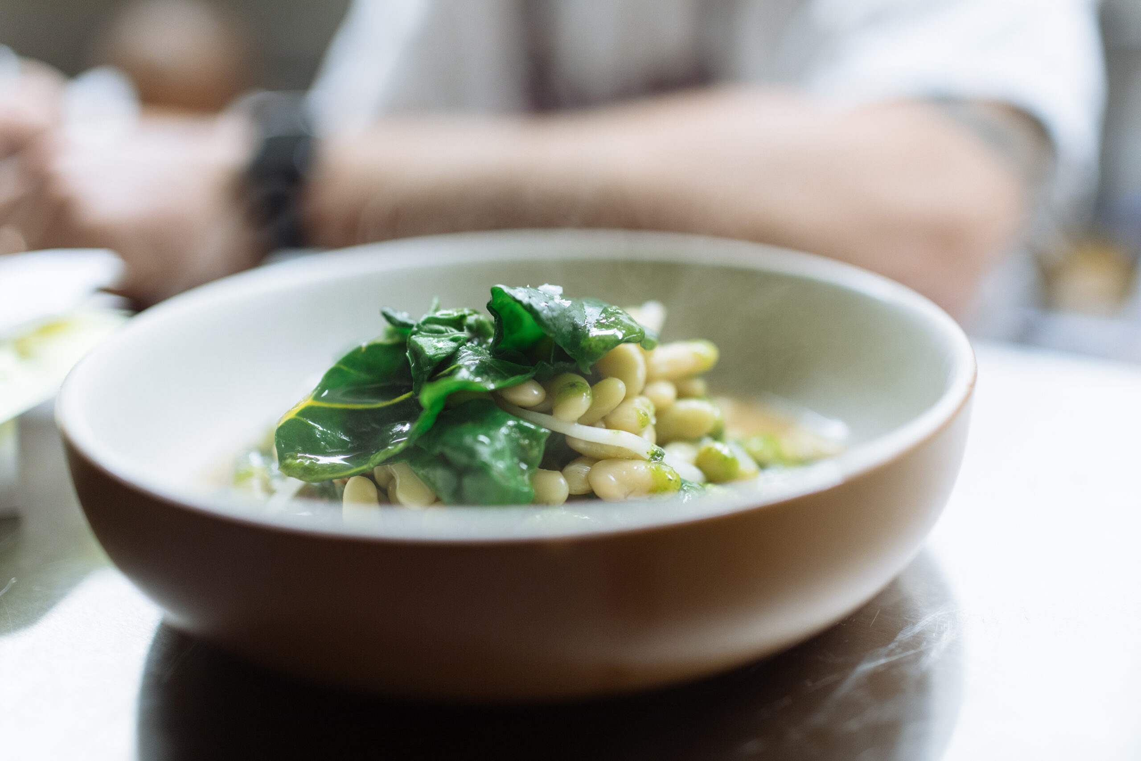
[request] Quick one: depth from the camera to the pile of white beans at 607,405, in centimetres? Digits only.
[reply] 22.1
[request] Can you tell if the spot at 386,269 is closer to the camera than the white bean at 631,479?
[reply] No.
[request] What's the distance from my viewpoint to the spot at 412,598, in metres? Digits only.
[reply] 0.170
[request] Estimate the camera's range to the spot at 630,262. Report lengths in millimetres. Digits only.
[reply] 328
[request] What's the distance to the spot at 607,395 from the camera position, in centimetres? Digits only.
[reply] 22.1
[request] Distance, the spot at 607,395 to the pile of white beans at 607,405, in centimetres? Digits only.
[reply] 0.2
